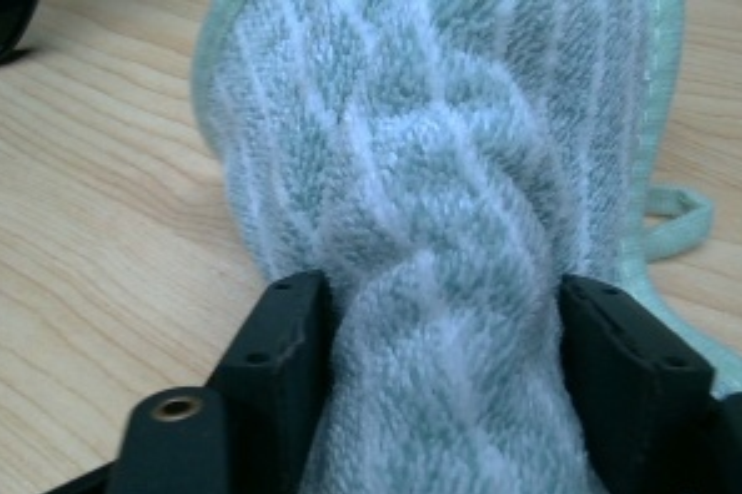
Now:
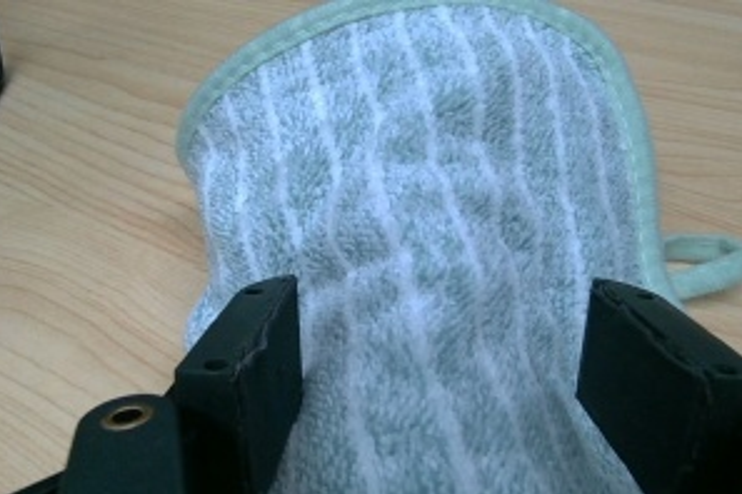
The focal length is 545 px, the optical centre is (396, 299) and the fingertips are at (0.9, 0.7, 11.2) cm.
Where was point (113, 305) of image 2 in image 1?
[80, 275]
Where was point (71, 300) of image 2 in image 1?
[33, 268]
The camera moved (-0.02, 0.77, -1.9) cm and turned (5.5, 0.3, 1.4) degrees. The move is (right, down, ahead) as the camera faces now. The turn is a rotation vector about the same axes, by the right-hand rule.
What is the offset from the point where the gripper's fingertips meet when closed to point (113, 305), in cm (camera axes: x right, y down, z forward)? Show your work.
Match in image 1: (80, 275)
Lens distortion: small
Without the rotation = (80, 275) rotated by (-5.5, -0.3, -1.4) degrees = (76, 335)
Parallax in x = 76 - 113 = -37 px
Pixels from centre = 76 - 396 = -320 px
Depth = (focal length * move right - pixels from centre * move ahead) / parallax = (545 * (-0.02) - (-320) * (-1.9)) / (-37) = (-10.9 - 608) / (-37) = -618.9 / (-37) = 16.7 cm
Right of the camera = (x - centre x) * depth / focal length = (113 - 396) * 16.7 / 545 = -8.7 cm
Down from the camera = (y - centre y) * depth / focal length = (305 - 299) * 16.7 / 545 = 0.2 cm
From the fingertips = (right, down, depth) - fingertips = (-8.7, 0.2, 16.7) - (0.9, 0.7, 11.2) = (-9.6, -0.5, 5.5) cm
Is that point where the fingertips would close? no
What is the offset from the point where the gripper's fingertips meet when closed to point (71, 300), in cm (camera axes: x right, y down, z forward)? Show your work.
Match in image 1: (33, 268)
Lens distortion: small
Without the rotation = (33, 268) rotated by (-5.5, -0.3, -1.4) degrees = (29, 329)
Parallax in x = 29 - 71 = -42 px
Pixels from centre = 29 - 396 = -367 px
Depth = (focal length * move right - pixels from centre * move ahead) / parallax = (545 * (-0.02) - (-367) * (-1.9)) / (-42) = (-10.9 - 697.3) / (-42) = -708.2 / (-42) = 16.9 cm
Right of the camera = (x - centre x) * depth / focal length = (71 - 396) * 16.9 / 545 = -10.1 cm
Down from the camera = (y - centre y) * depth / focal length = (300 - 299) * 16.9 / 545 = 0.0 cm
From the fingertips = (right, down, depth) - fingertips = (-10.1, 0.0, 16.9) - (0.9, 0.7, 11.2) = (-11.0, -0.7, 5.7) cm
Is that point where the fingertips would close? no
